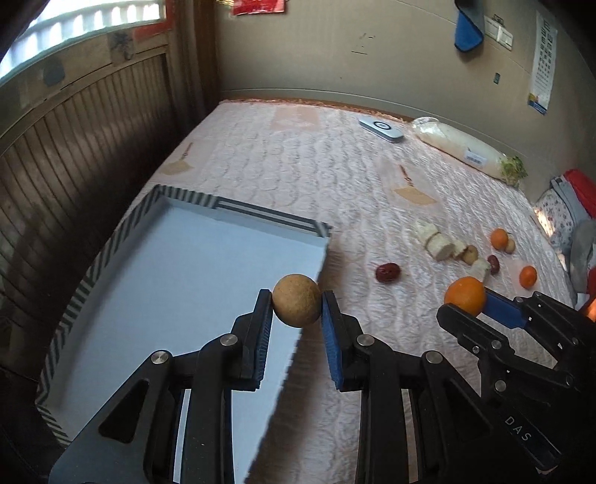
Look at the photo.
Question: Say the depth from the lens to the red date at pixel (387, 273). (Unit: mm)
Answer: 215 mm.

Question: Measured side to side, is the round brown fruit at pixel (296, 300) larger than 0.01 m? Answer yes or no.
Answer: Yes.

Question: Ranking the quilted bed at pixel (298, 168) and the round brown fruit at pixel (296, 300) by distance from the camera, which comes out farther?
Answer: The quilted bed.

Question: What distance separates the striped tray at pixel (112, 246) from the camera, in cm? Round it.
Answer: 19 cm.

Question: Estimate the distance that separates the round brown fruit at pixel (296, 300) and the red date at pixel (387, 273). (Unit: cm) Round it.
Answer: 14 cm.

